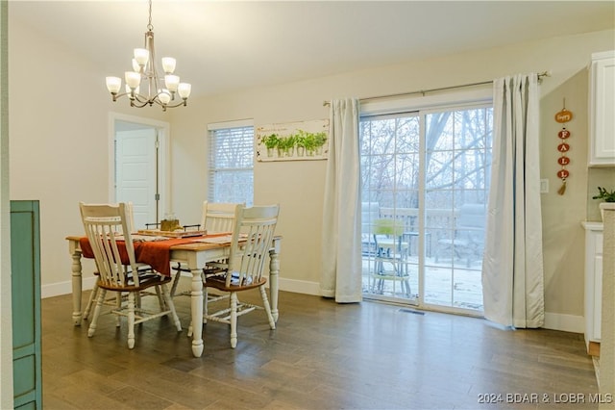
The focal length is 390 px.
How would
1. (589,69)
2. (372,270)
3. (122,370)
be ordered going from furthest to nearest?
(372,270)
(589,69)
(122,370)

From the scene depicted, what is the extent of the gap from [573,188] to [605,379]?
2.32 metres

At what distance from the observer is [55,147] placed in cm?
431

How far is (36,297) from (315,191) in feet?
10.8

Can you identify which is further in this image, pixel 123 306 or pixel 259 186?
pixel 259 186

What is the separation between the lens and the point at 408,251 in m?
4.00

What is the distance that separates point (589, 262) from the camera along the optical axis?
2.84m

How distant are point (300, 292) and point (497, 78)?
2.99 m

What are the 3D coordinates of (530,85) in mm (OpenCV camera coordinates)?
(1870, -1001, 3248)

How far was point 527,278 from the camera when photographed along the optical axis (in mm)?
3250

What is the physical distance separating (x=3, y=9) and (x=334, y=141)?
339cm

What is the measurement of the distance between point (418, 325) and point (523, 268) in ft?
3.28

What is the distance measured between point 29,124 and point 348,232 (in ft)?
11.6

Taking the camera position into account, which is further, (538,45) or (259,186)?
(259,186)

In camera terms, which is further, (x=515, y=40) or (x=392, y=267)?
(x=392, y=267)

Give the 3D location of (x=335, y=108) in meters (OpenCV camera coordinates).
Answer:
(0.31, -1.04, 4.20)

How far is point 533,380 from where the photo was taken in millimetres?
2334

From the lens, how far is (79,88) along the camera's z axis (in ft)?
14.9

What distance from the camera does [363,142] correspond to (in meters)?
4.27

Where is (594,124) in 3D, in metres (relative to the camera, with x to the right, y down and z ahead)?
(2.13, -0.60, 2.88)

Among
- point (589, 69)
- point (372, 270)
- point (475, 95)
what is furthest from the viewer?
point (372, 270)

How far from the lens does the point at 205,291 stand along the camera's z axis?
11.2 feet

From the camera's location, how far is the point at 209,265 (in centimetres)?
329
